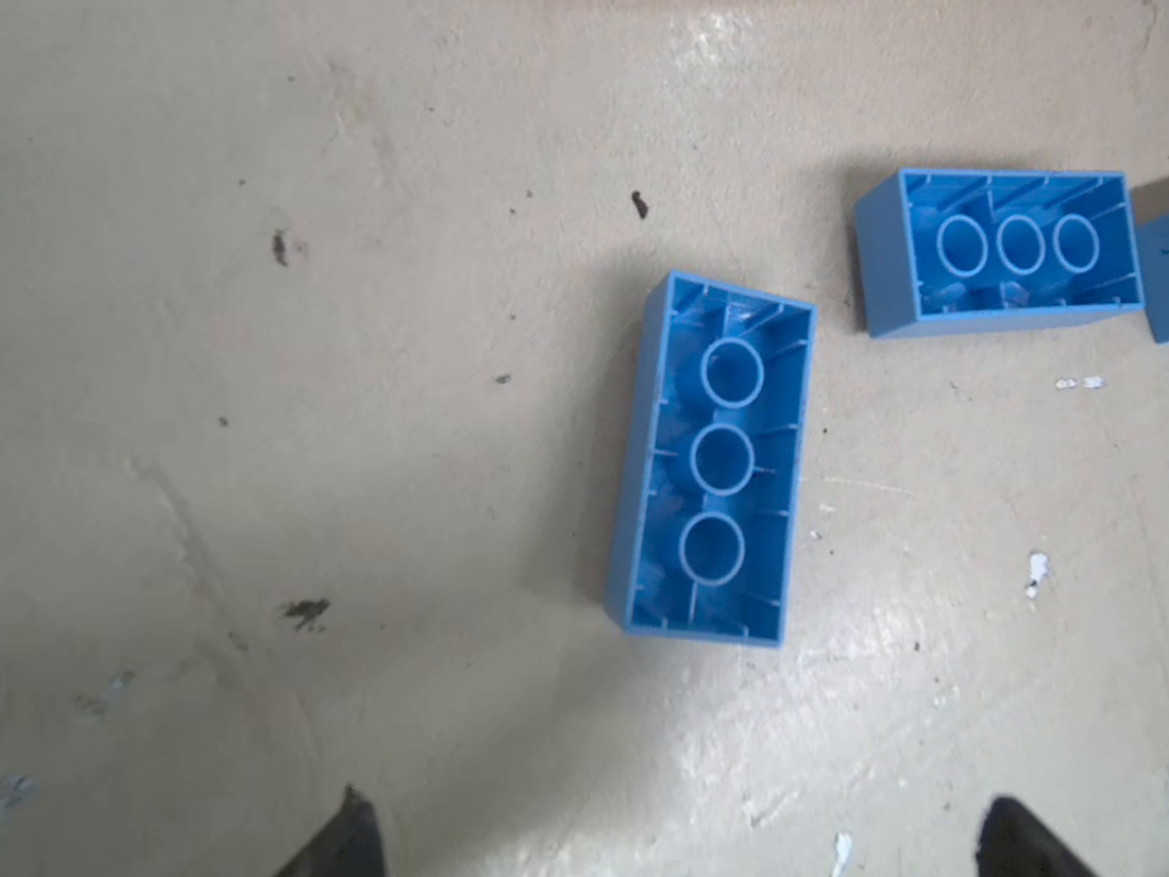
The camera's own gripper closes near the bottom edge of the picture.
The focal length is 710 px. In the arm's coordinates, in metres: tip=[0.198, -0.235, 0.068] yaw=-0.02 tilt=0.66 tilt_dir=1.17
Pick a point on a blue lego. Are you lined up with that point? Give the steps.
Blue lego: pixel (716, 427)
Where the gripper would land if lowered straight down: (598, 723)
Gap right in the picture: about 0.018 m
Gap up in the picture: about 0.054 m
Picture right, in the arm's axes = (cos(yaw), sin(yaw)) = (cos(-0.02), sin(-0.02)) = (1.000, -0.020)
Picture up, in the arm's axes = (-sin(yaw), cos(yaw)) = (0.020, 1.000)
Move = gap right * picture right + gap up * picture up = 0.018 * (1.000, -0.020) + 0.054 * (0.020, 1.000) = (0.019, 0.054) m
Goal = tip + move = (0.198, -0.235) + (0.019, 0.054) = (0.217, -0.181) m
Distance to move = sqrt(0.019^2 + 0.054^2) = 0.057 m
Lined up (within 0.02 m)? 0.057 >= 0.02, so no
